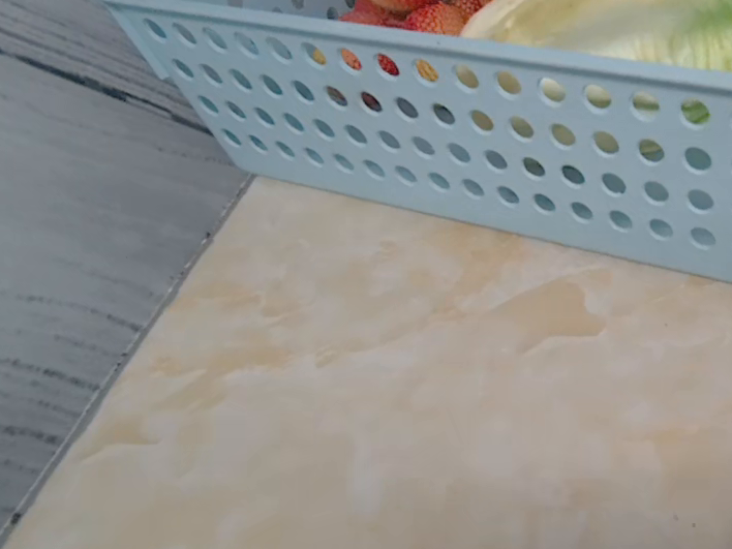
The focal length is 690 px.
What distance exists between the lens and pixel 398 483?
21.9 cm

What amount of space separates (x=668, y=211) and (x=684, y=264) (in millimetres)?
26

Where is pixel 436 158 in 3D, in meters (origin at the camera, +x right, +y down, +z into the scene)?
(0.027, -0.039, 0.258)

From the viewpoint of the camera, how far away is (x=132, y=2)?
29.5 centimetres

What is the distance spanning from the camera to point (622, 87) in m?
0.183

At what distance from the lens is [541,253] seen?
0.844 ft

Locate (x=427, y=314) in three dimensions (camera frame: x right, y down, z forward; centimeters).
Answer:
(2.3, 1.4, 25.8)

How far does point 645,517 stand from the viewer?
17.9cm

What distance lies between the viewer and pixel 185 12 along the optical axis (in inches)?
11.12

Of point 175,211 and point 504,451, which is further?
point 175,211

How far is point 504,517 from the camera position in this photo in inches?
7.75

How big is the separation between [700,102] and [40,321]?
0.284 m

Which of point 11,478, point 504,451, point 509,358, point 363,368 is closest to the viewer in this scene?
point 504,451

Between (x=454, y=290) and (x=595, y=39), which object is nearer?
(x=595, y=39)

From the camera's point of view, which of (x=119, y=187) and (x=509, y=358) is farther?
(x=119, y=187)

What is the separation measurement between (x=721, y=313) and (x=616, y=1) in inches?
4.01

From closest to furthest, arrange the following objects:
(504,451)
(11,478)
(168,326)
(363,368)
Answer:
(504,451)
(363,368)
(168,326)
(11,478)

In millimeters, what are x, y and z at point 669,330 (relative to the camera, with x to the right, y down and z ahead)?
(98, 17, 213)

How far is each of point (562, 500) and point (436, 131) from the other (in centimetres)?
12.3

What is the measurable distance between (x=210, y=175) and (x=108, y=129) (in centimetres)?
5.2

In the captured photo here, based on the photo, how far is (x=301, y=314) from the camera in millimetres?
282

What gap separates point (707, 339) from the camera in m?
0.206

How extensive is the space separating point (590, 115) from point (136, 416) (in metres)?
0.183
